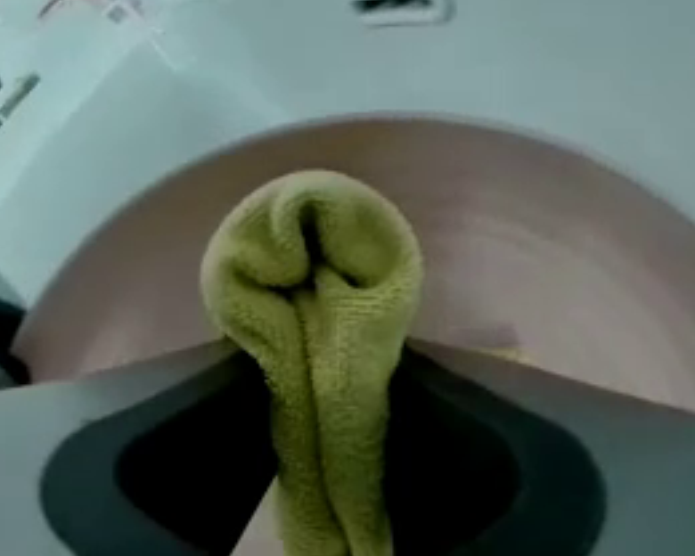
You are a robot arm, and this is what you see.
The actual distance between the cloth located at [319, 276] and the spot at pixel [257, 364] is close to 2 cm.
A straight line from the spot at pixel [533, 78] to the spot at pixel [359, 418] would be 12 cm long.
Looking through the camera, the spot at pixel [383, 404] is about 9 cm away.
As the crow flies, the spot at pixel [511, 70] to the spot at pixel [383, 404] is 11 cm.
